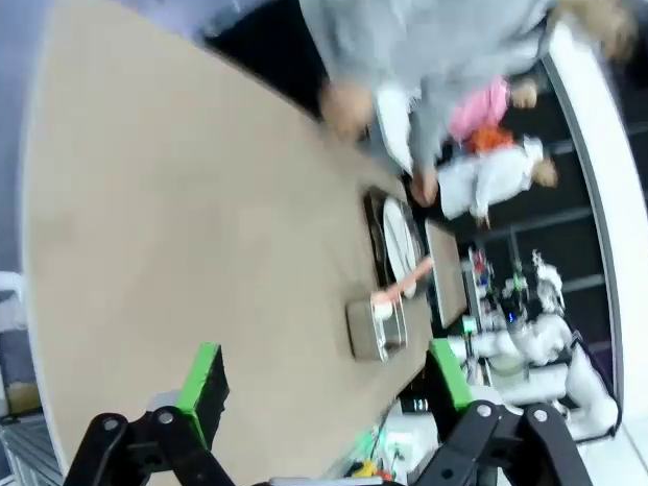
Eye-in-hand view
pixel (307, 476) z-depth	45.3 centimeters
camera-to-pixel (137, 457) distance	8.9 centimeters
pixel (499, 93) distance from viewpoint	236.3 centimeters
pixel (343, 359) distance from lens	62.8 centimeters
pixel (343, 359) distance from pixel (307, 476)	22.1 centimeters
